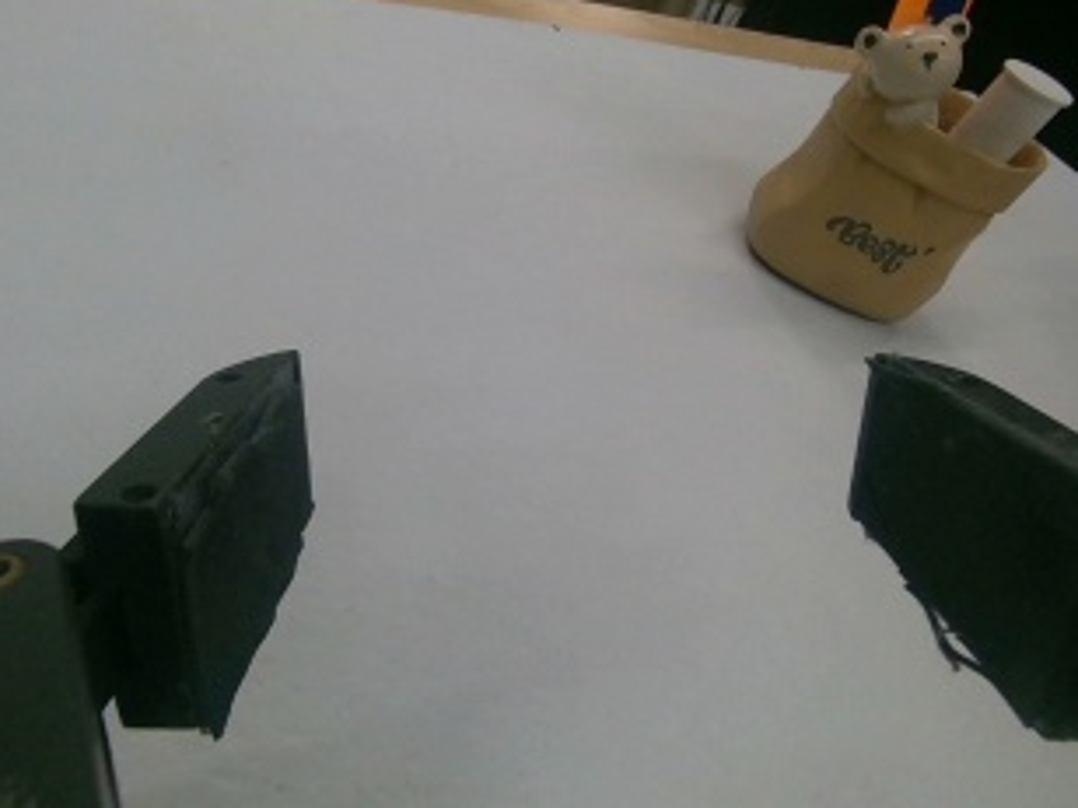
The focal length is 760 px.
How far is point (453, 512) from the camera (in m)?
0.190
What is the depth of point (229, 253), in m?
0.228
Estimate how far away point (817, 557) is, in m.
0.217
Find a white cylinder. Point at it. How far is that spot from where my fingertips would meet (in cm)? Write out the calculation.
Where the fingertips would meet: pixel (571, 401), depth ~ 11.2 cm
White cylinder: pixel (1020, 99), depth ~ 26.9 cm
Ahead = object depth - fingertip depth = 26.9 - 11.2 = 15.7 cm
Right of the fingertips ~ 17.5 cm
Down from the fingertips ~ -10.5 cm
Distance = sqrt(ahead**2 + right**2 + down**2) = sqrt(15.7**2 + 17.5**2 + (-10.5)**2) = 25.7 cm
